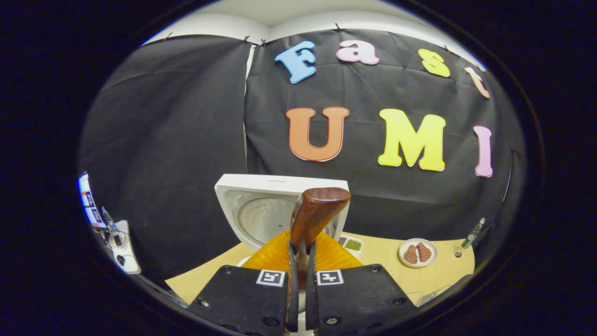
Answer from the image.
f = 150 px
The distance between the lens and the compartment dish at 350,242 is twenty-two inches.
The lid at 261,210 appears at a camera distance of nine inches.
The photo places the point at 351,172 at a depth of twenty-seven inches.
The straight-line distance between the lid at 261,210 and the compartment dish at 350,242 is twenty inches.
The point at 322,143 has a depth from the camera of twenty-nine inches.
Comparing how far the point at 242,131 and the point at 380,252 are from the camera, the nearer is the point at 380,252.
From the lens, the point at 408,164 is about twenty-two inches away.
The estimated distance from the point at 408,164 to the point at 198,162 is forty-four inches.
